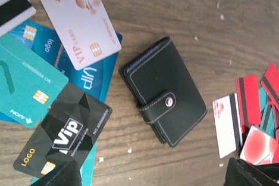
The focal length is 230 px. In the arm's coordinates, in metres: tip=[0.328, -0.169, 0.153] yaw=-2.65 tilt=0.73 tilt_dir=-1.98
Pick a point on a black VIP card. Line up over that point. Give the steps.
Black VIP card: at (63, 131)
Where the gripper would land: (64, 127)
Offset right in the picture: about 0.000 m
Offset up in the picture: about -0.004 m
Picture right, in the arm's axes = (cos(yaw), sin(yaw)) = (cos(-2.65), sin(-2.65)) = (-0.882, -0.472)
Picture up, in the arm's axes = (-sin(yaw), cos(yaw)) = (0.472, -0.882)
Move = offset right * picture right + offset up * picture up = 0.000 * (-0.882, -0.472) + (-0.004) * (0.472, -0.882) = (-0.002, 0.004) m
Goal = tip + move = (0.328, -0.169) + (-0.002, 0.004) = (0.326, -0.165) m
Length of the move = sqrt((-0.002)^2 + 0.004^2) = 0.004 m
Lined up before moving (within 0.02 m)? 0.004 < 0.02, so yes
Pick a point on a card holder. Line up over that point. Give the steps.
Card holder: at (165, 89)
Where the gripper would land: (64, 127)
Offset right in the picture: about 0.101 m
Offset up in the picture: about 0.032 m
Picture right, in the arm's axes = (cos(yaw), sin(yaw)) = (cos(-2.65), sin(-2.65)) = (-0.882, -0.472)
Picture up, in the arm's axes = (-sin(yaw), cos(yaw)) = (0.472, -0.882)
Move = offset right * picture right + offset up * picture up = 0.101 * (-0.882, -0.472) + 0.032 * (0.472, -0.882) = (-0.074, -0.076) m
Goal = tip + move = (0.328, -0.169) + (-0.074, -0.076) = (0.254, -0.245) m
Length of the move = sqrt((-0.074)^2 + (-0.076)^2) = 0.106 m
Lined up before moving (within 0.02 m)? 0.106 >= 0.02, so no
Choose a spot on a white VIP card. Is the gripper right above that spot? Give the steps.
White VIP card: at (75, 15)
Where the gripper would land: (64, 127)
Offset right in the picture: about 0.011 m
Offset up in the picture: about 0.103 m
Picture right, in the arm's axes = (cos(yaw), sin(yaw)) = (cos(-2.65), sin(-2.65)) = (-0.882, -0.472)
Picture up, in the arm's axes = (-sin(yaw), cos(yaw)) = (0.472, -0.882)
Move = offset right * picture right + offset up * picture up = 0.011 * (-0.882, -0.472) + 0.103 * (0.472, -0.882) = (0.039, -0.096) m
Goal = tip + move = (0.328, -0.169) + (0.039, -0.096) = (0.367, -0.265) m
Length of the move = sqrt(0.039^2 + (-0.096)^2) = 0.104 m
Lined up (within 0.02 m)? 0.104 >= 0.02, so no
